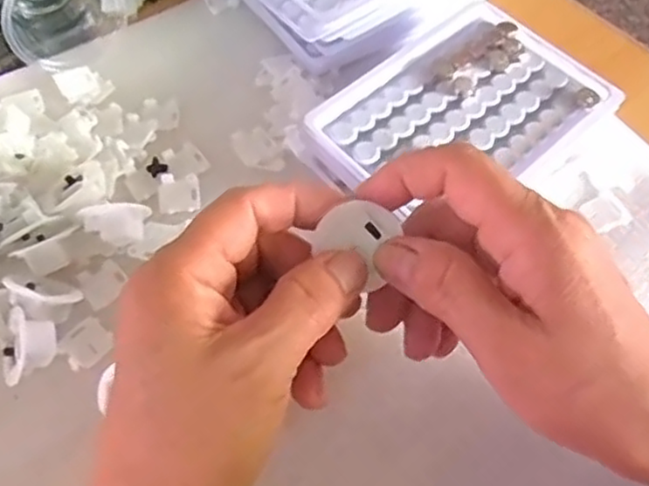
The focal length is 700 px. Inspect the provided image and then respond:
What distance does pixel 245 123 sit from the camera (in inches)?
14.83

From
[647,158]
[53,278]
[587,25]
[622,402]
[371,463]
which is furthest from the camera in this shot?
[587,25]

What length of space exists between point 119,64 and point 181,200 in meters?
0.111

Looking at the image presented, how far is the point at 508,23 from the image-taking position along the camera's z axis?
14.23 inches

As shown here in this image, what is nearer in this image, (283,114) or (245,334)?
(245,334)

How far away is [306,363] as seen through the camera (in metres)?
0.251

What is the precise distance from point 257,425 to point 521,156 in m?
0.186

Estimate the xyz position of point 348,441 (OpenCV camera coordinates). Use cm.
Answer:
(1.0, 8.0, 28.3)

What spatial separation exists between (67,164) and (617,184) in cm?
28.0

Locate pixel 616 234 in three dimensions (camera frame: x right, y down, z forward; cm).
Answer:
(14.0, -0.4, 33.1)

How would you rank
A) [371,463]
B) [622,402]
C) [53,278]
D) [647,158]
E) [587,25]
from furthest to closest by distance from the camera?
1. [587,25]
2. [647,158]
3. [53,278]
4. [371,463]
5. [622,402]

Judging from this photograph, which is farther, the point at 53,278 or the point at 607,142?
the point at 607,142

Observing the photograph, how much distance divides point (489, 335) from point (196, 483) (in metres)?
0.099

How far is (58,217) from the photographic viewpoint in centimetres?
32.7

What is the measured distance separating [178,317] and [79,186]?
6.08 inches

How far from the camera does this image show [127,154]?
1.185 feet

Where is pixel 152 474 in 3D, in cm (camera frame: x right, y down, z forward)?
(-5.0, 6.7, 20.5)

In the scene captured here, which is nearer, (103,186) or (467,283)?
(467,283)

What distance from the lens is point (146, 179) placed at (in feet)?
1.175

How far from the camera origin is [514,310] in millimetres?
221

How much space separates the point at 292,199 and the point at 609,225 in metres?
0.175

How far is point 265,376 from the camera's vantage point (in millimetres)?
213

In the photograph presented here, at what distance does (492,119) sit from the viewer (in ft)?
1.105
